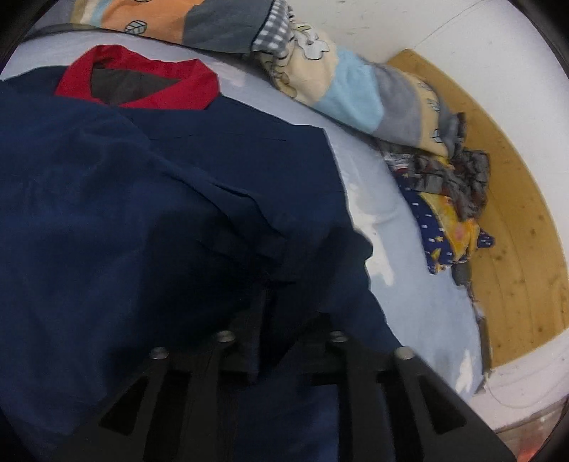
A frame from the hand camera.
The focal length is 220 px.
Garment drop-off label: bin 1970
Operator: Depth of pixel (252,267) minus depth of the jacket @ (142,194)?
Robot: 0.031 m.
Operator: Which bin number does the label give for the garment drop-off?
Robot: The label gives bin 1970.
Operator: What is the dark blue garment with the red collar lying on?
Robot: A pale bed sheet
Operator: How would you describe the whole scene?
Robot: A navy garment with a red collar lies across a bed with a pale sheet, and a patterned patchwork-like cloth runs along the top. A curved wooden panel borders the bed on the right, with some crumpled colourful fabric near it. The dark fingers of a gripper reach in from the bottom.
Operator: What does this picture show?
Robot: A dark navy garment with a red collar is spread out on a bed, with dark gripper fingers in front of it.
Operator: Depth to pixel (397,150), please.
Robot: 0.437 m.
